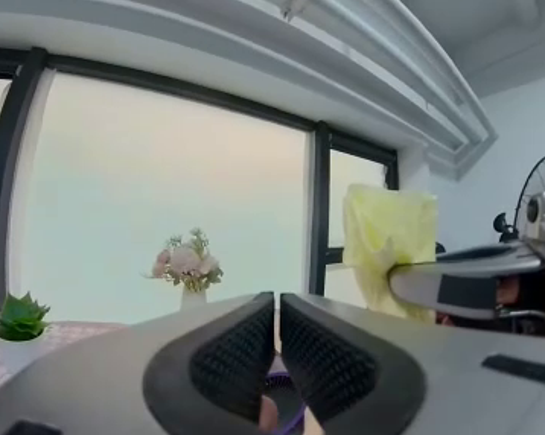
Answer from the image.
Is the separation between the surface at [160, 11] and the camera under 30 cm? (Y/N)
N
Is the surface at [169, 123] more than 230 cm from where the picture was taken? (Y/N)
N
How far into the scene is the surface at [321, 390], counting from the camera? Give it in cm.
about 7.8 cm
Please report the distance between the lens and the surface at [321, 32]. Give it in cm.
about 90.2 cm
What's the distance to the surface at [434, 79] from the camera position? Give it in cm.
about 118.7 cm
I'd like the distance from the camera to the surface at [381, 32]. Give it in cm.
about 87.3 cm
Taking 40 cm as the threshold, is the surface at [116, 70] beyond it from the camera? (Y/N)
Y
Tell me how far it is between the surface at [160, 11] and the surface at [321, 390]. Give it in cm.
about 123.0 cm
